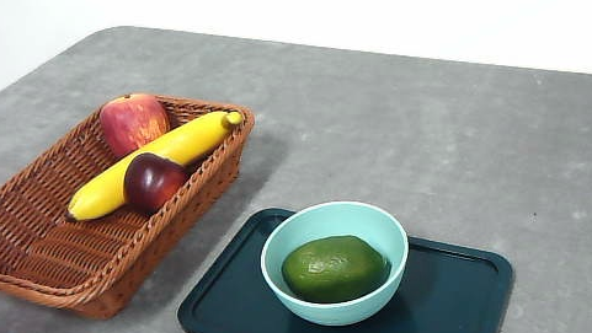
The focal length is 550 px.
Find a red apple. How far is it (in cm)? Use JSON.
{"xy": [134, 119], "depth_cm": 59.9}
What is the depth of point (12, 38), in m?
1.089
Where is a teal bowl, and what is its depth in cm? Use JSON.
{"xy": [340, 218], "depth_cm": 49.5}
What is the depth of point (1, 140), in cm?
73.6
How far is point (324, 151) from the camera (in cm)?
65.4
